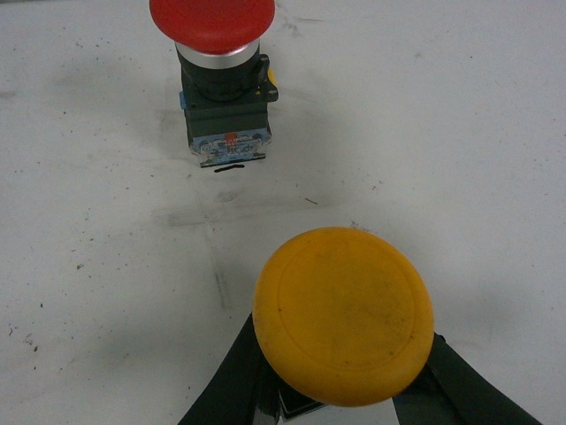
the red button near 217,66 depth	4.6 inches
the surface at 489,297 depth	6.1 inches
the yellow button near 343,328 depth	2.6 inches
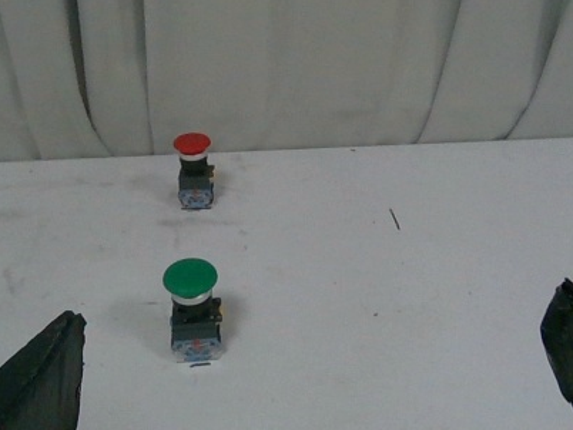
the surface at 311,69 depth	25.2 inches
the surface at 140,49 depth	23.7 inches
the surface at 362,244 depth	21.9 inches
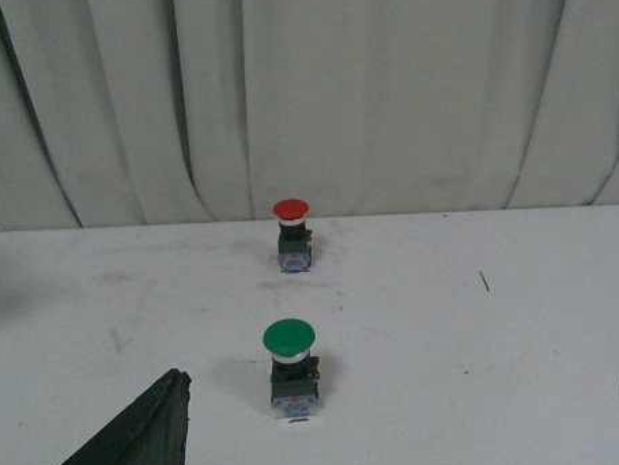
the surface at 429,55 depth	23.1 inches
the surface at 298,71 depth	23.5 inches
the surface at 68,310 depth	22.6 inches
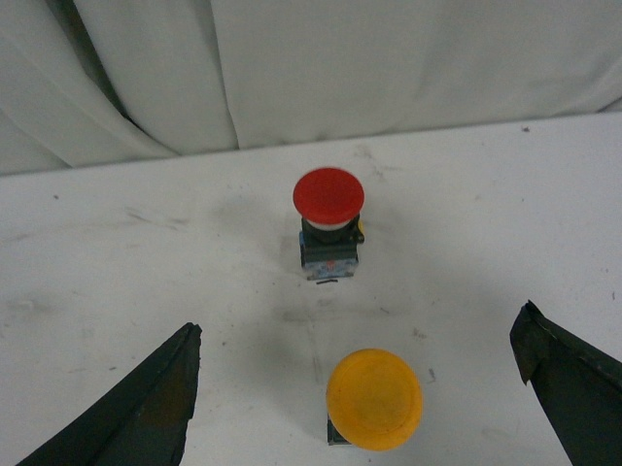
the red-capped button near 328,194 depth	8.1 inches
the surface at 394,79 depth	10.7 inches
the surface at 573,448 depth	3.3 inches
